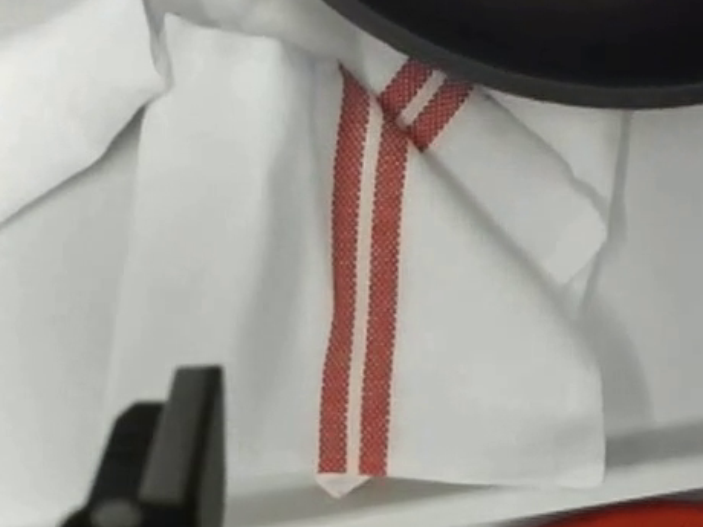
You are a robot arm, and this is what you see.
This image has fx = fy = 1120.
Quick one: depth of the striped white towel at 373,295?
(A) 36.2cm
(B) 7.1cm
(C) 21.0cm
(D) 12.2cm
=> (A)
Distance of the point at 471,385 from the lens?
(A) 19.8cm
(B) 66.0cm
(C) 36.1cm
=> (C)
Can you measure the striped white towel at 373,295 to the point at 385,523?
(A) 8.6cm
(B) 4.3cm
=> (A)
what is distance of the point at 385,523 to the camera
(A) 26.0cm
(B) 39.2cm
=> (B)
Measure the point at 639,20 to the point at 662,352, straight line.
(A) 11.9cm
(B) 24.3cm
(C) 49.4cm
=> (A)
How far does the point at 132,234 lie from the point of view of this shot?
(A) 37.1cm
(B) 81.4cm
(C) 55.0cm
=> (A)
